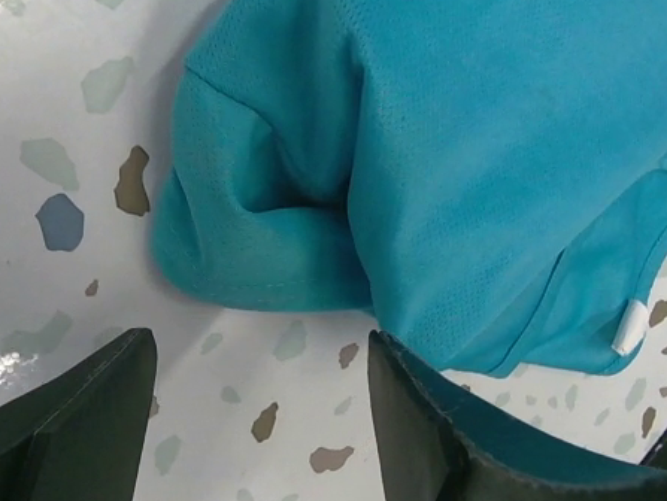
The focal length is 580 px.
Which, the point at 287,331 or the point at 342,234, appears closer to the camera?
the point at 342,234

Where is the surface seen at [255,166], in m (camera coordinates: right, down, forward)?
(-0.020, -0.021, 0.147)

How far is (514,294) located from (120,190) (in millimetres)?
117

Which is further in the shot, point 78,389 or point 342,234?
point 342,234

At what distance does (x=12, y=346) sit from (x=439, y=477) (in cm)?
12.4

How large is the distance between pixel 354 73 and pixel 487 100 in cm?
3.7

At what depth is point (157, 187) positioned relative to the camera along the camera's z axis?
0.162 metres

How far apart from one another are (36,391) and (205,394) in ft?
0.312

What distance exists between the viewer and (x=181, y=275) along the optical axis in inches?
6.36

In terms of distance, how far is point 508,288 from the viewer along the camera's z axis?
170 millimetres

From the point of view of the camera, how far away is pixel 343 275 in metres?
0.166

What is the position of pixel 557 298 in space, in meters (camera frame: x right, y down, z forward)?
(0.092, 0.020, 0.246)

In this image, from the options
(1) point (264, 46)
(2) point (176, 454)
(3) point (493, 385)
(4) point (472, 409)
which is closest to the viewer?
(4) point (472, 409)

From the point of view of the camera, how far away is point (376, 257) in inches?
5.75

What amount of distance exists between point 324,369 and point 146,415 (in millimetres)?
85

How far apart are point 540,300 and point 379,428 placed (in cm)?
13.0

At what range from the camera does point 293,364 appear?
0.666 feet

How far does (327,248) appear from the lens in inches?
6.27

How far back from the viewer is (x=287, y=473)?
21.6 cm

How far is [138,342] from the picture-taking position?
12.8 cm

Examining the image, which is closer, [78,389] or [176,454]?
[78,389]

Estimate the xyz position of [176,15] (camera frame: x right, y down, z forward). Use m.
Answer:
(-0.042, -0.063, 0.152)

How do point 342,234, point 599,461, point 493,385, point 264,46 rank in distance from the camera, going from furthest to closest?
point 493,385 > point 342,234 > point 264,46 > point 599,461
